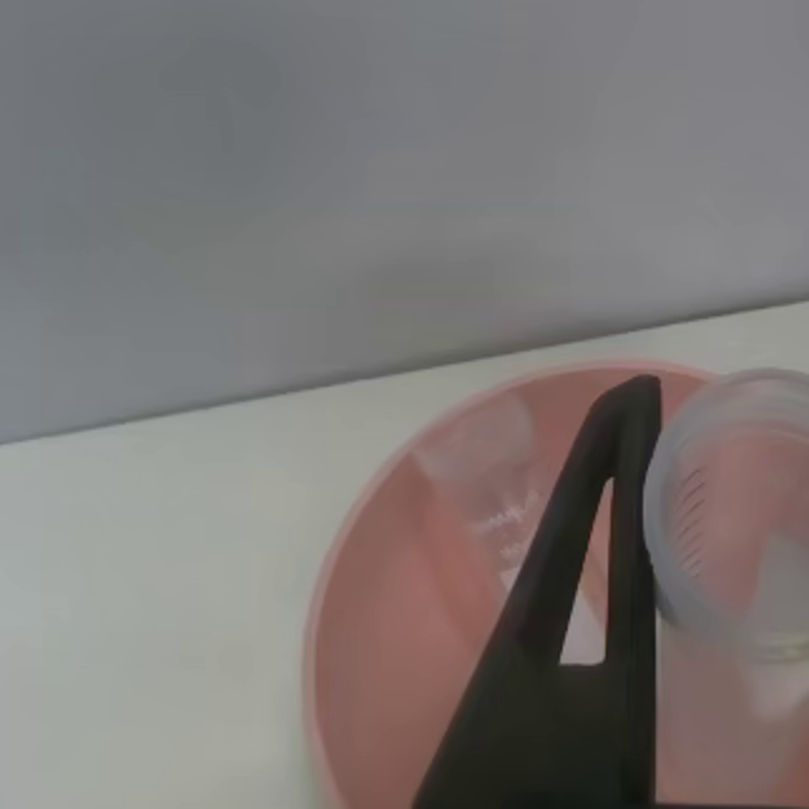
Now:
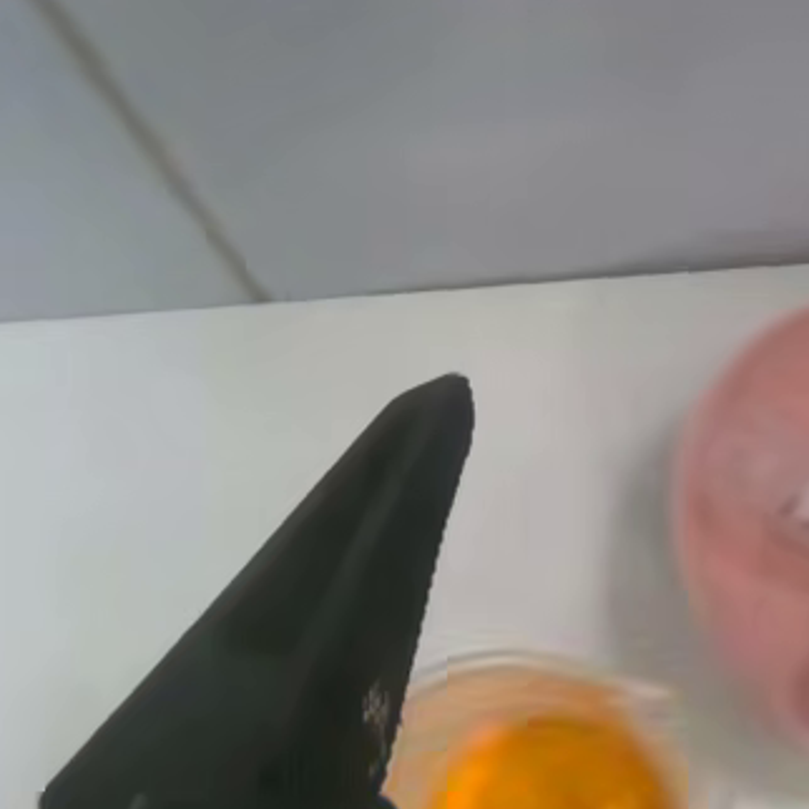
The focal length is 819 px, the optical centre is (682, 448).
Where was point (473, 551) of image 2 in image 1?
[151, 728]
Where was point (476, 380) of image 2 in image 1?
[163, 522]
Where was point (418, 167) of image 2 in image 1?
[30, 295]
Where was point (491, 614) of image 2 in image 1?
[170, 803]
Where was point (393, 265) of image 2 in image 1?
[51, 403]
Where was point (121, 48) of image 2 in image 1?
out of view
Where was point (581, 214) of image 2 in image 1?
[259, 324]
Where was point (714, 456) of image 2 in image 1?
[373, 592]
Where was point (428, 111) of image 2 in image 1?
[12, 233]
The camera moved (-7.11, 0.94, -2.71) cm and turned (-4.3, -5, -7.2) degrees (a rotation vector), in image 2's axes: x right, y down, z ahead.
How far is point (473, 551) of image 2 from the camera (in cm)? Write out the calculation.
Match in image 1: (151, 728)
Lens distortion: small
Without the rotation = (151, 728) rotated by (4.3, 5, 7.2) degrees = (231, 590)
Disparity in x = 231 - 473 = -242 px
Pixels from centre = 231 - 682 = -451 px
Depth = (focal length * move right - pixels from centre * move ahead) / disparity = (819 * (-7.11) - (-451) * (-2.71)) / (-242) = (-5823.09 - 1222.21) / (-242) = -7045.3 / (-242) = 29.1 cm
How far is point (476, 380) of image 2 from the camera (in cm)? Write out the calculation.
Match in image 1: (163, 522)
Lens distortion: small
Without the rotation = (163, 522) rotated by (4.3, 5, 7.2) degrees = (257, 400)
Disparity in x = 257 - 476 = -219 px
Pixels from centre = 257 - 682 = -425 px
Depth = (focal length * move right - pixels from centre * move ahead) / disparity = (819 * (-7.11) - (-425) * (-2.71)) / (-219) = (-5823.09 - 1151.75) / (-219) = -6974.84 / (-219) = 31.8 cm
